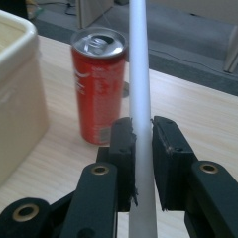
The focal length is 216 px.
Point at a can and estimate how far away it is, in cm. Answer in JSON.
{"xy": [99, 84], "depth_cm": 21.8}
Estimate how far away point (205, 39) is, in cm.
180.1
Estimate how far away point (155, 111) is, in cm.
35.8
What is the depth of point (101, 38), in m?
0.217
